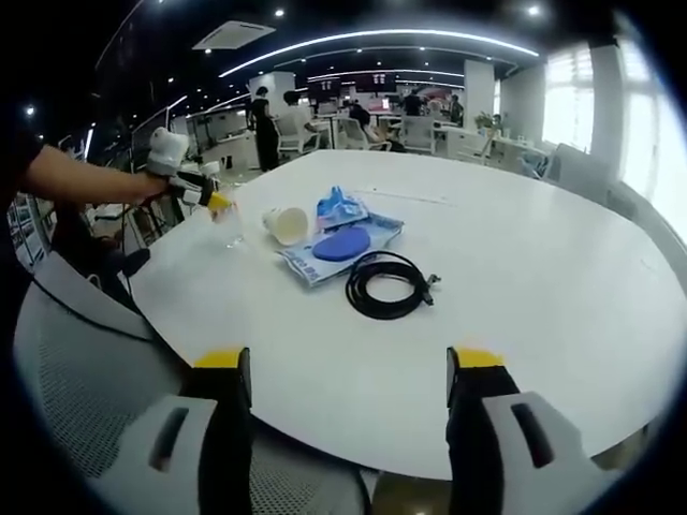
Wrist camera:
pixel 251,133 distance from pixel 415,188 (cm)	426.7
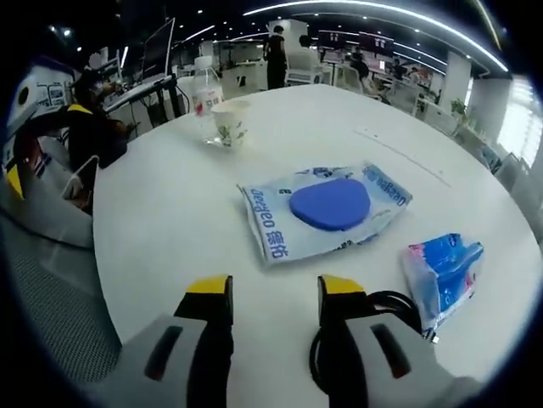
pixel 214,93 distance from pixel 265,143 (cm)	13.7
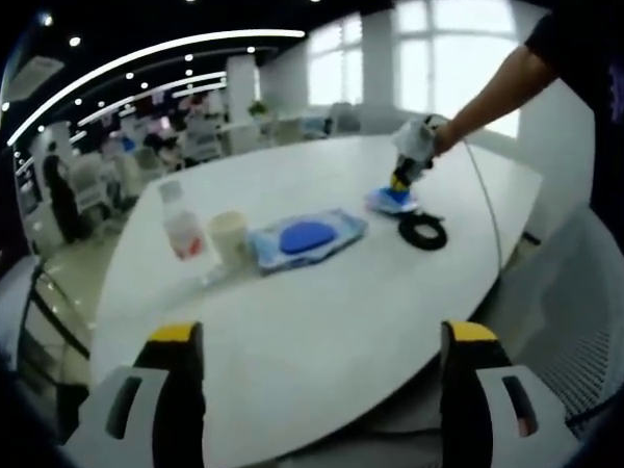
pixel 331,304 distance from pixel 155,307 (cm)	28.5
